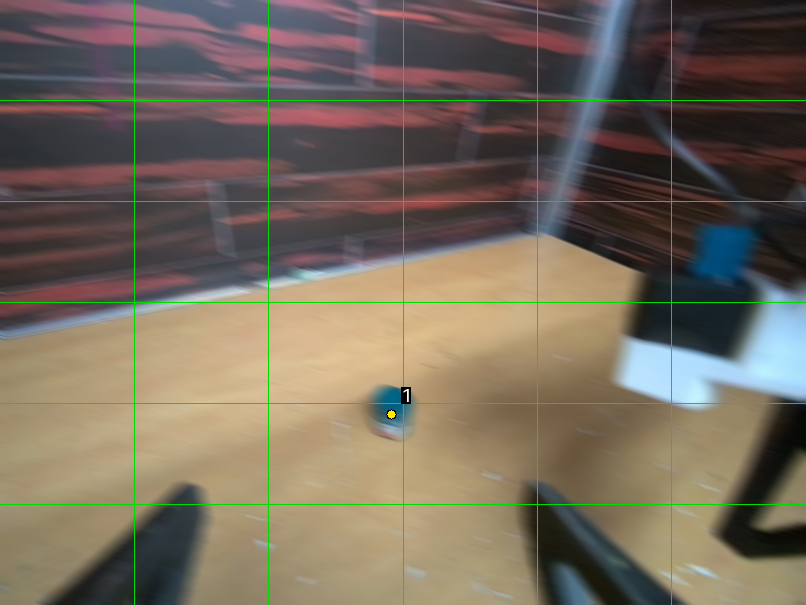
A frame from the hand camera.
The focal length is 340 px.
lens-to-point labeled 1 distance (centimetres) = 29.9
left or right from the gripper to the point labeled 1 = right
